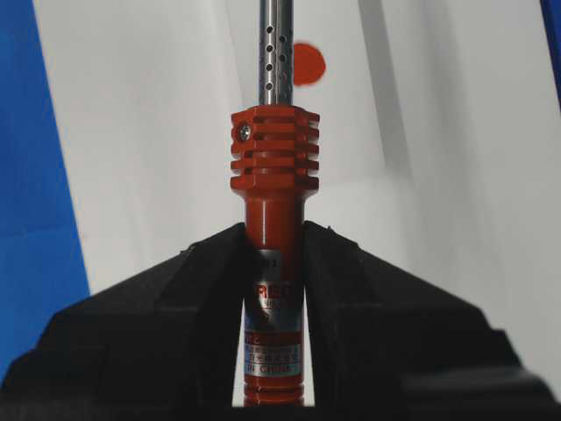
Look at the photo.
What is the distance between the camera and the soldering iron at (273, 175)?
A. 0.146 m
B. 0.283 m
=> A.
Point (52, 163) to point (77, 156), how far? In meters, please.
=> 0.016 m
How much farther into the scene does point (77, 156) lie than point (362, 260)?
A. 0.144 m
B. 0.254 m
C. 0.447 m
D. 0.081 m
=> A.
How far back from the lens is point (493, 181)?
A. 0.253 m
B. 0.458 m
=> A.
